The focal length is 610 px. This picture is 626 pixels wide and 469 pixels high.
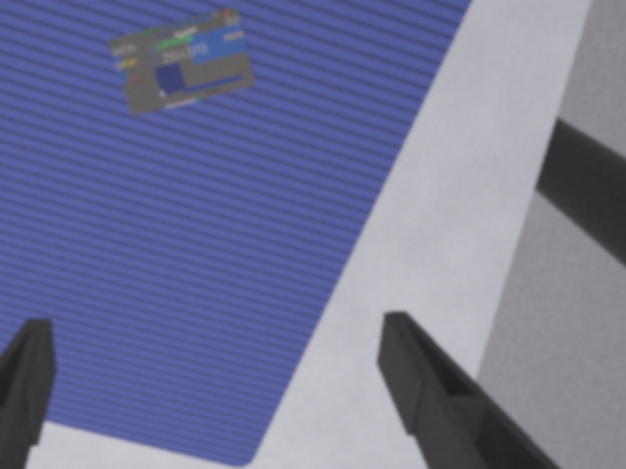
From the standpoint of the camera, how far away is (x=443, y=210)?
466mm

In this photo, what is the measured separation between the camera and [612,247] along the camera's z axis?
0.671 m

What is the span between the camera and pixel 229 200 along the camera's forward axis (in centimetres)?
43.4

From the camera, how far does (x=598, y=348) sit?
1.762 meters

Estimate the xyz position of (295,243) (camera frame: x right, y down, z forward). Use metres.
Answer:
(-0.016, 0.005, 0.460)

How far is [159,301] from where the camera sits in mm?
467

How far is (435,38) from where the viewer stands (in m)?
0.400

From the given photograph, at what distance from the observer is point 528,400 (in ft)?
5.970

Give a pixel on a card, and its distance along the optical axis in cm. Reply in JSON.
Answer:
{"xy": [182, 60], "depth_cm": 37.7}

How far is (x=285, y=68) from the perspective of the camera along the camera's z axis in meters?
0.392
